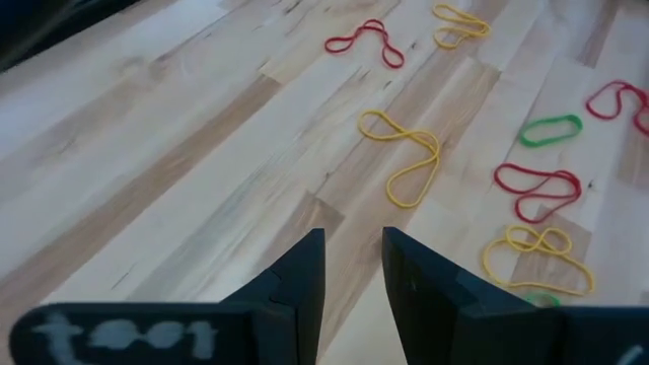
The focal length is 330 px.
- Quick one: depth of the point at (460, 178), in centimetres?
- 29.8 centimeters
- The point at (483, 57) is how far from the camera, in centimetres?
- 38.6 centimeters
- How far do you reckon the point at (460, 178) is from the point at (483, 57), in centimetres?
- 18.2 centimeters
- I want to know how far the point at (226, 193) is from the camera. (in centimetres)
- 27.5 centimeters
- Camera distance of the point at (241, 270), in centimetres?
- 24.4 centimeters
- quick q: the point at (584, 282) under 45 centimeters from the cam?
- yes
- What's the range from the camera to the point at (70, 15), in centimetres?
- 35.3 centimeters
